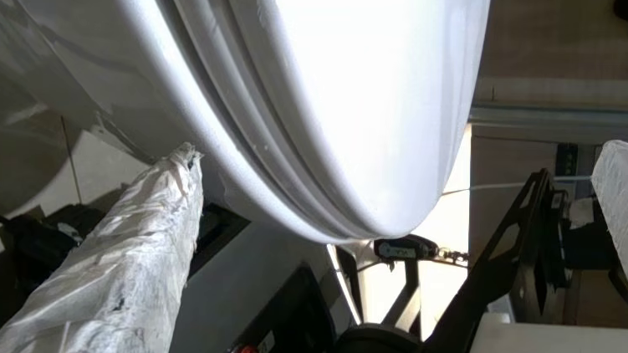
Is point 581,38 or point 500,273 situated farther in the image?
point 581,38

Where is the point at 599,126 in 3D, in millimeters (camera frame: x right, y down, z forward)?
(635, -110, 1158)

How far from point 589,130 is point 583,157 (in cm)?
6.3

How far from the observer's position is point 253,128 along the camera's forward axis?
7.29 inches

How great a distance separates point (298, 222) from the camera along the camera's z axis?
0.751ft

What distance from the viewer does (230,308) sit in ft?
1.539

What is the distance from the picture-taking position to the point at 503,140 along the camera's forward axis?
4.202 feet

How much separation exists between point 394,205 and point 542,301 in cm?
40.3

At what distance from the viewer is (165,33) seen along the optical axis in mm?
160

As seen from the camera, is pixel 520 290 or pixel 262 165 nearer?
pixel 262 165

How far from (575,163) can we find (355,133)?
45.30 inches

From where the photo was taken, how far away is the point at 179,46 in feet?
0.537

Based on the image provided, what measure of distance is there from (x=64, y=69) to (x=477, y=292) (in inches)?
15.33

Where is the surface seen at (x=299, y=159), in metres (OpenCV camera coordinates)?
(-0.004, -0.006, 0.196)

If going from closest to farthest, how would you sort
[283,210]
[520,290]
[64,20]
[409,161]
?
[64,20]
[283,210]
[409,161]
[520,290]

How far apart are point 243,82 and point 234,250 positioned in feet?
1.006

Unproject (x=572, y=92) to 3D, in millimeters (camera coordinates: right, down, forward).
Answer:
(597, -193, 1214)

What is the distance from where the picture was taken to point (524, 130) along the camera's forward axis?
4.089ft

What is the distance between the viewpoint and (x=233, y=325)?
48.0cm

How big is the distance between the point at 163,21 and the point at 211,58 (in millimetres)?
17

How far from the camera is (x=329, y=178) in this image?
0.664 feet

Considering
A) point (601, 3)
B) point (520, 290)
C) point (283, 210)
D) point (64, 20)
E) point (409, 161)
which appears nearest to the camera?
point (64, 20)

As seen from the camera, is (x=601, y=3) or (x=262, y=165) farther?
(x=601, y=3)
